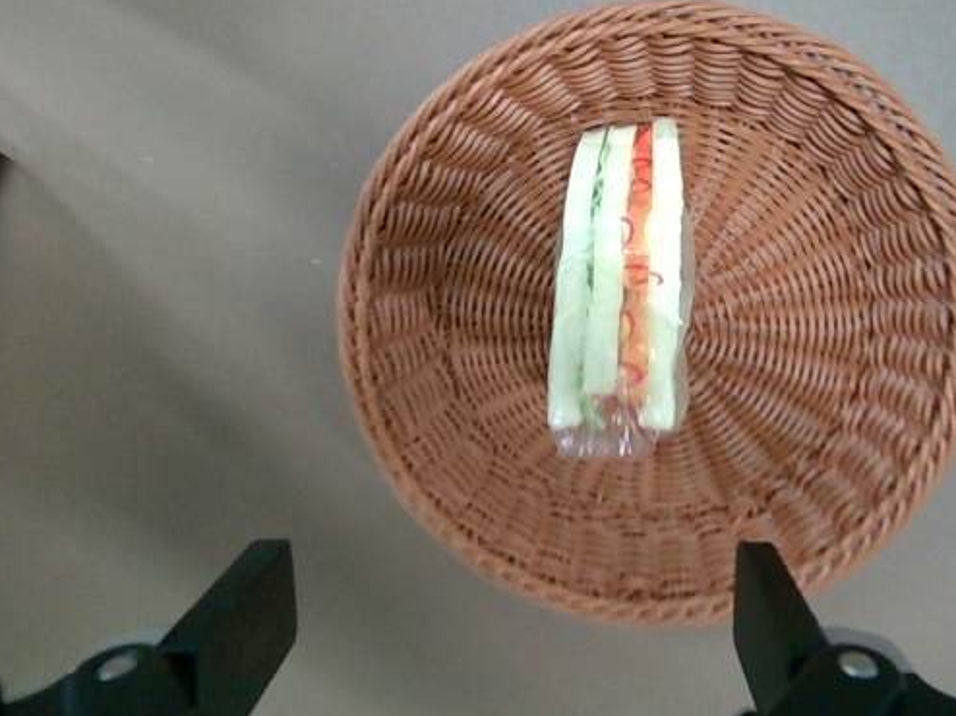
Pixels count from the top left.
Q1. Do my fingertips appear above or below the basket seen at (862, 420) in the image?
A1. below

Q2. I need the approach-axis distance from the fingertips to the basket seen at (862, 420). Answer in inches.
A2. 8.2

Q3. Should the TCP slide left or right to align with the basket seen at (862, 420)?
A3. right

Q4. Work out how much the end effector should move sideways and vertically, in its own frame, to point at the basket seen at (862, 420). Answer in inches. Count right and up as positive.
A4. (6.2, -1.5)

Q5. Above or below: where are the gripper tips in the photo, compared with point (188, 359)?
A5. below

